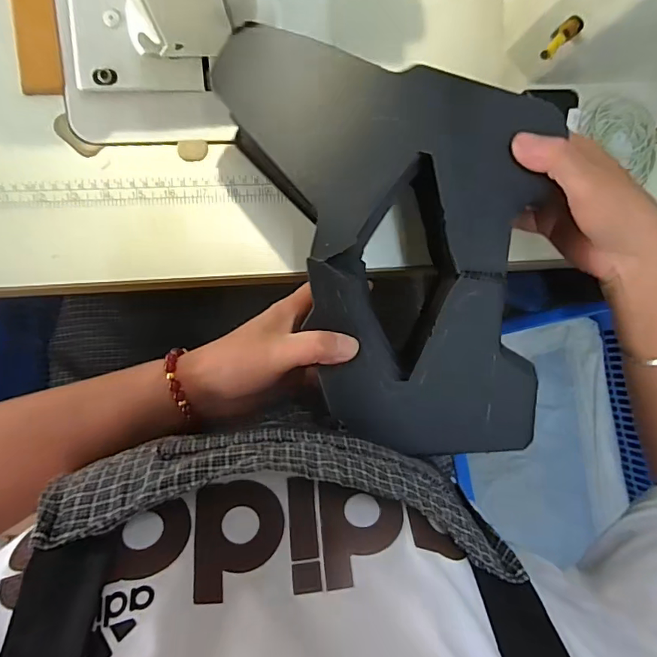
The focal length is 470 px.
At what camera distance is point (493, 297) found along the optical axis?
0.305 metres

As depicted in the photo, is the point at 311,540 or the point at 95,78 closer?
the point at 311,540

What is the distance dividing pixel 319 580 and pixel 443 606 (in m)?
0.059

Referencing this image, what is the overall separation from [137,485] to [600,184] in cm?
31.4

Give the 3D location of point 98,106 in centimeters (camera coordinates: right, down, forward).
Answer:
(-18.4, -17.8, 38.8)

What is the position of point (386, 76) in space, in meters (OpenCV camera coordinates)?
(0.036, -0.158, 0.300)

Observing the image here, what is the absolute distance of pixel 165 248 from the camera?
1.280ft

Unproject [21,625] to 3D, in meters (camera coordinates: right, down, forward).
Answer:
(-0.126, 0.122, 0.195)

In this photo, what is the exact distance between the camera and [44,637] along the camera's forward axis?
19.1 cm

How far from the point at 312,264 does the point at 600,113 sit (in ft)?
1.028

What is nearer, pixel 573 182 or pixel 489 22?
pixel 573 182

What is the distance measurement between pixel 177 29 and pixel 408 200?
8.38 inches

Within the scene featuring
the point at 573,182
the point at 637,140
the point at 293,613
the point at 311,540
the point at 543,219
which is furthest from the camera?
the point at 637,140

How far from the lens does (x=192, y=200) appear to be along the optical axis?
39.4 centimetres

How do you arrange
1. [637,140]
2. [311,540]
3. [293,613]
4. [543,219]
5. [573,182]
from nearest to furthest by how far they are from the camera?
[293,613]
[311,540]
[573,182]
[543,219]
[637,140]

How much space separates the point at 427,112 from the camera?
0.301 metres

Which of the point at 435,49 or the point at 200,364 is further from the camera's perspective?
the point at 435,49

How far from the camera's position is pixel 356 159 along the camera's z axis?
0.306 meters

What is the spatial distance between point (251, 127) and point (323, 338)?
14.4cm

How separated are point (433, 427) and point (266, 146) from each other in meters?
0.213

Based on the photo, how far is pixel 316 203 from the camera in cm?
31.1

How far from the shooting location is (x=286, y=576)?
228 millimetres

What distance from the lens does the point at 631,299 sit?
32.2cm
